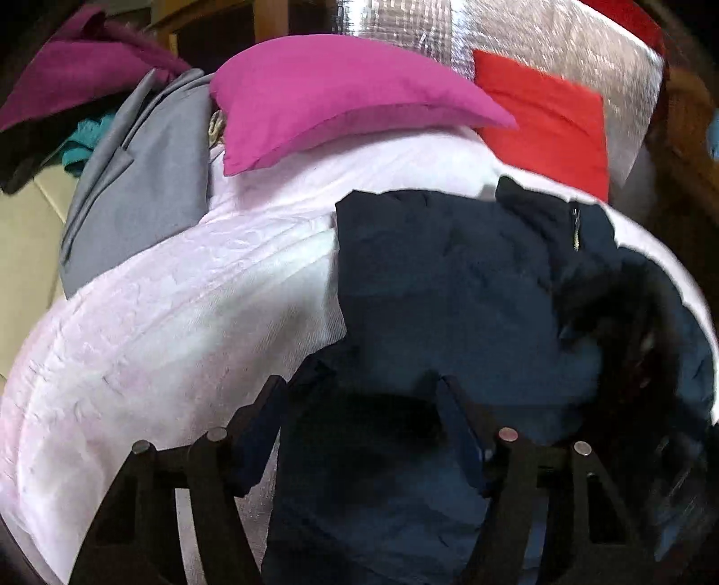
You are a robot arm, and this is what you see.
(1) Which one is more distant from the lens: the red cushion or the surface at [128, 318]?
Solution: red cushion
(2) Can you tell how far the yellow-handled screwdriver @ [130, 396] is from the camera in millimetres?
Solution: Not in this picture.
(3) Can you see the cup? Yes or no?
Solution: No.
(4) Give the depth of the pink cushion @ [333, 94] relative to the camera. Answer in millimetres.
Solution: 219
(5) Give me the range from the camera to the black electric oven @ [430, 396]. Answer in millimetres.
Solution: No black electric oven in this image.
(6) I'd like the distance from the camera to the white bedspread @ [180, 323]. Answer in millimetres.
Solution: 195
